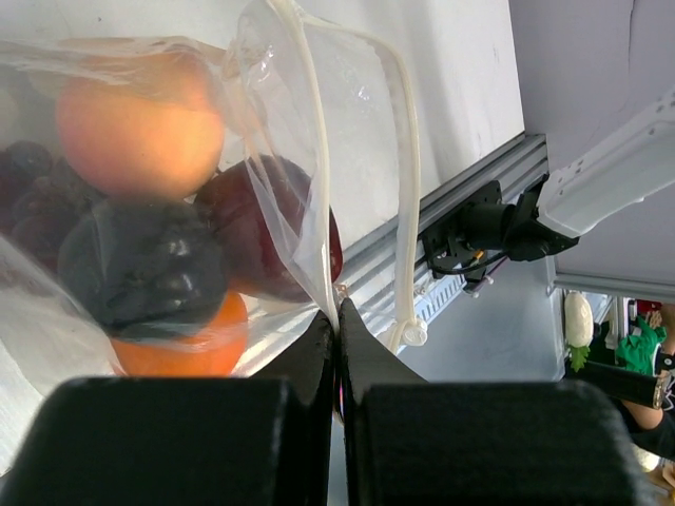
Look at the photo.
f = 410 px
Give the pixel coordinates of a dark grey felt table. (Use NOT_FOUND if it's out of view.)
NOT_FOUND
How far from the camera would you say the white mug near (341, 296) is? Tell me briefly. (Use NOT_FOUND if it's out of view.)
NOT_FOUND
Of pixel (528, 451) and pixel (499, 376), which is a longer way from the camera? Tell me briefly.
The more distant is pixel (499, 376).
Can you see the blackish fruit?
Yes
